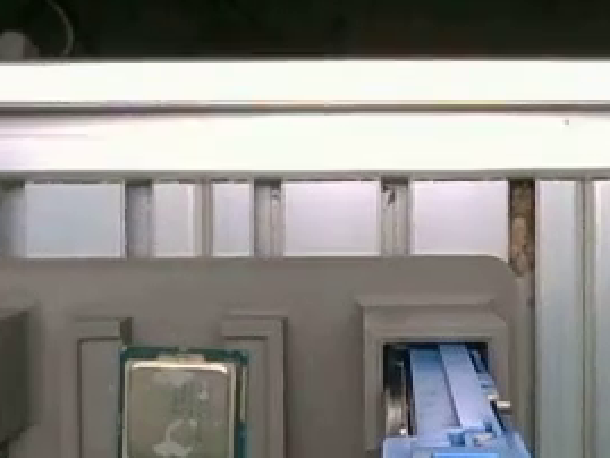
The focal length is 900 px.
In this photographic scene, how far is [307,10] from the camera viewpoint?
1.081m

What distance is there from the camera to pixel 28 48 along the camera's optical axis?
1.111 m

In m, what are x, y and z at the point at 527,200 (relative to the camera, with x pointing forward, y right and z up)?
(0.277, 0.070, 0.009)

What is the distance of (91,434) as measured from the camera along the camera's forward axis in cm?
27.2

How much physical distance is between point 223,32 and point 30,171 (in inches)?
32.89

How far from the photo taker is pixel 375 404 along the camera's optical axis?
25.2cm

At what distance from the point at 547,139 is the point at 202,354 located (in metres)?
0.123

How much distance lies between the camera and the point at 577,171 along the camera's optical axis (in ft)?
0.896

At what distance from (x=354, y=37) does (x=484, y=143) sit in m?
0.829

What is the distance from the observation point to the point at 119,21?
3.621 feet

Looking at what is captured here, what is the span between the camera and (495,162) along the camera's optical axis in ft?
0.902

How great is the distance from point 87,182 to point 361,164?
8.5cm

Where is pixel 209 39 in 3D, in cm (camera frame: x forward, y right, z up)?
(109.4, -11.4, 23.0)

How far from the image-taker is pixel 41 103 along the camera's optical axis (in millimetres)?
283
